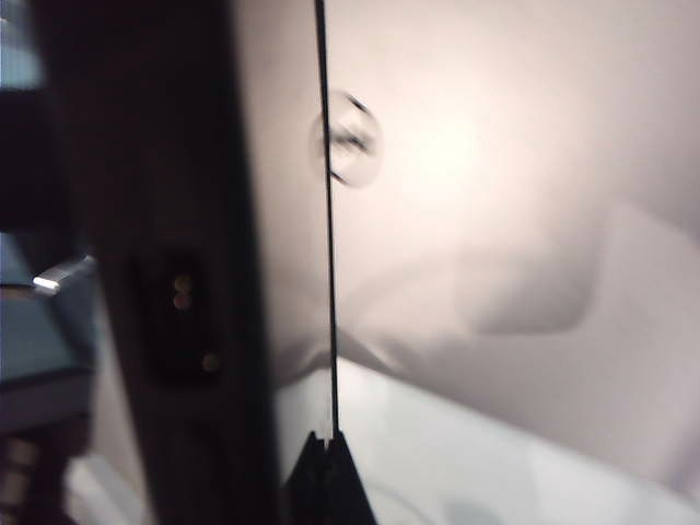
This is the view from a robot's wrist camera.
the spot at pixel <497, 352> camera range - 20.6cm
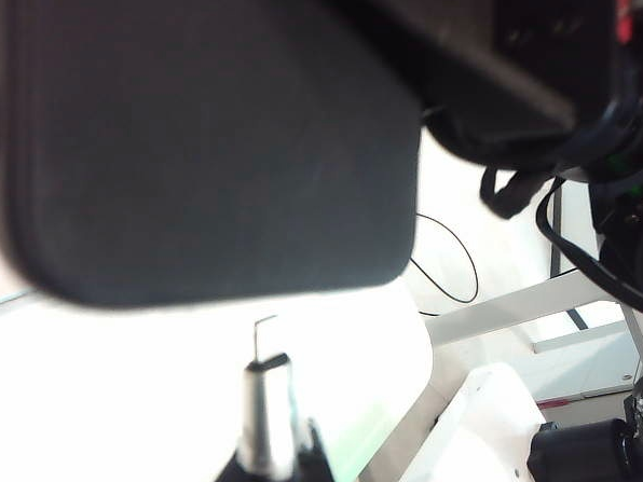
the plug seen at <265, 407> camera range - 8.2cm
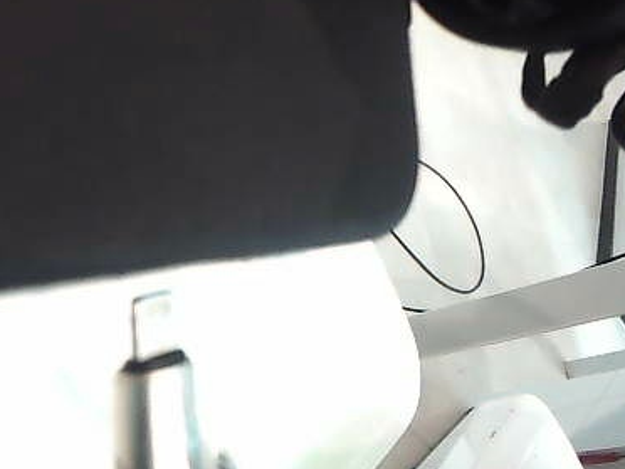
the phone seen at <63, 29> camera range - 7.1cm
